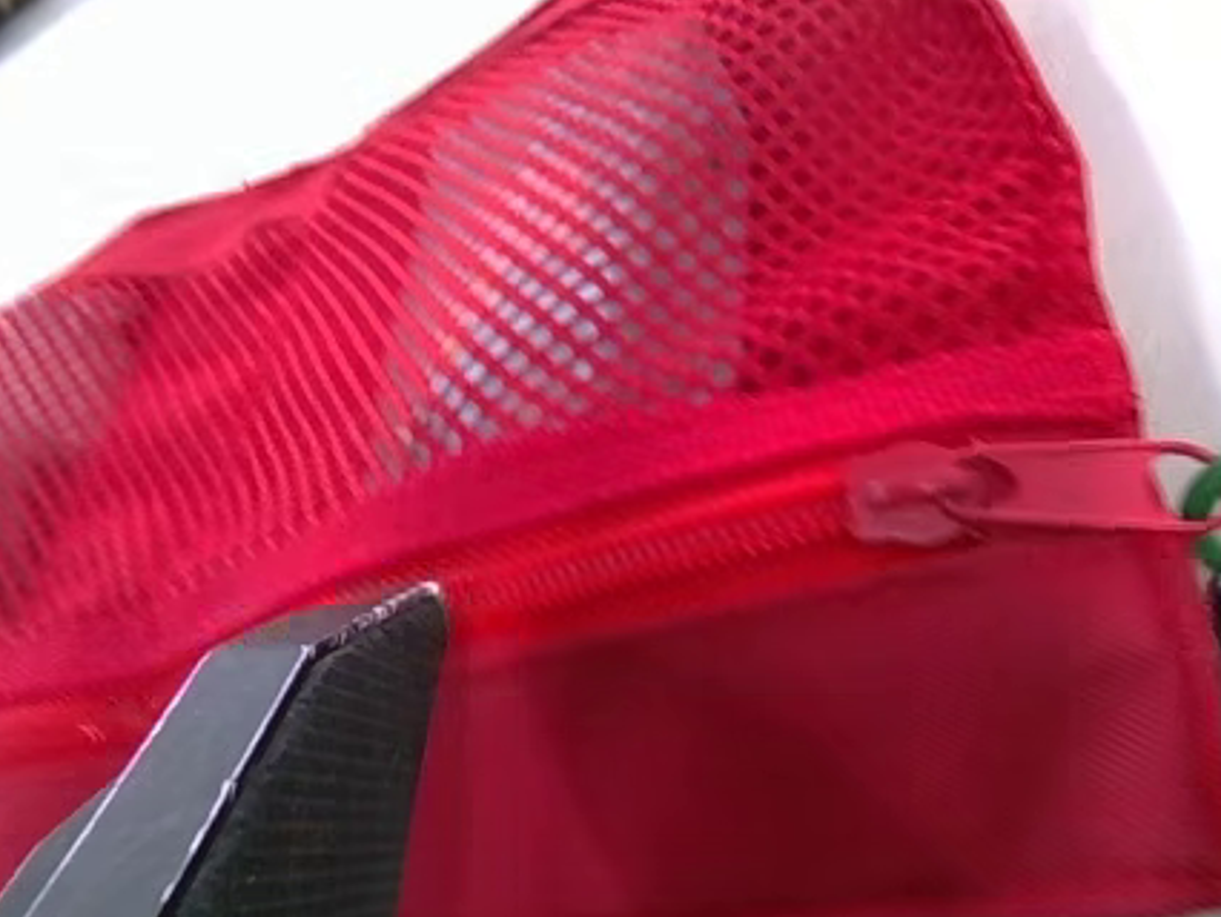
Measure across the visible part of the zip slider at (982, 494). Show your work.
Actual span ≈ 2.6 cm
Edges: (849, 494), (1162, 494)
Apparent span = 1162 − 849 = 313 px
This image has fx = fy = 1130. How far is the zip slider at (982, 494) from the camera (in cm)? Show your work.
Depth = focal length × actual span / apparent span = 1130 × 2.6 / 313 = 9.4 cm
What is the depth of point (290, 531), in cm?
12.8
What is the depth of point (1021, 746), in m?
0.094
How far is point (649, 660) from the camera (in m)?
0.105
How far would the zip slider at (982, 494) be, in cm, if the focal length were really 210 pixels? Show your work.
Depth = focal length × actual span / apparent span = 210 × 2.6 / 313 = 1.7 cm
